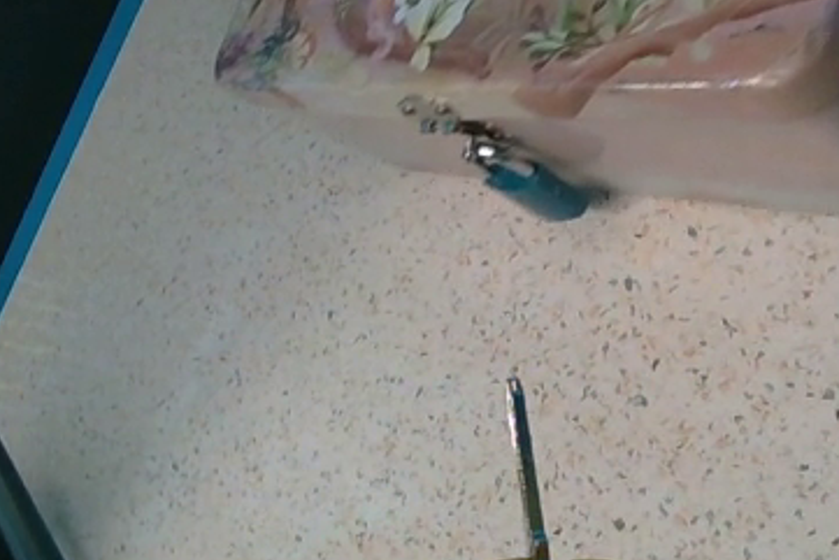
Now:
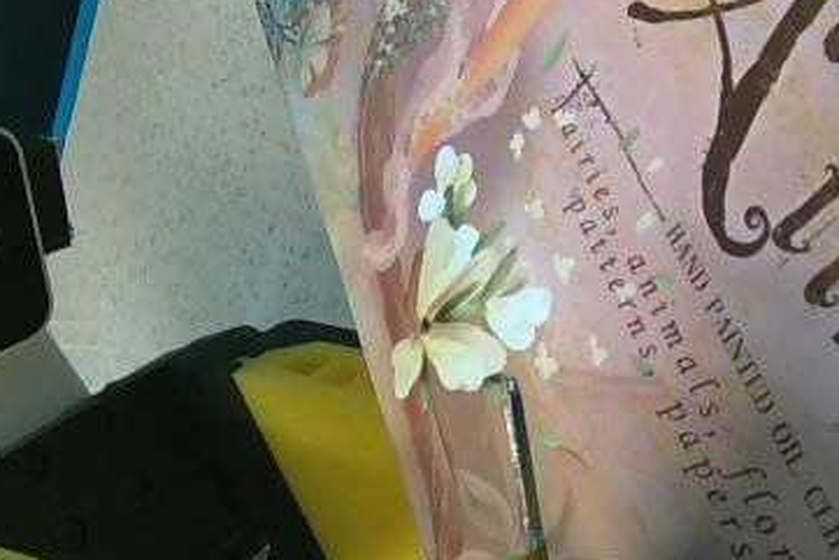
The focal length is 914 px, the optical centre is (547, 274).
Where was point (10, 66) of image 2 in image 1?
[48, 41]
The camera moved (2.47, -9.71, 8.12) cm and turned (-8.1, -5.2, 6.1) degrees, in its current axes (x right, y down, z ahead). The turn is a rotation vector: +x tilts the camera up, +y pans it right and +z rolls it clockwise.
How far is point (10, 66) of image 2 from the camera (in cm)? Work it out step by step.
Same point in image 1: (48, 41)
Lens distortion: small
With the camera's turn undone = (48, 41) rotated by (8.1, 5.2, -6.1) degrees = (104, -37)
Disparity in y = -37 - 66 = -103 px
Pixels from centre = -37 - 274 = -311 px
Depth = (focal length · move down - pixels from centre · move ahead) / disparity = (914 · (-9.71) - (-311) · 8.12) / (-103) = (-8874.94 - (-2525.32)) / (-103) = -6349.62 / (-103) = 61.6 cm
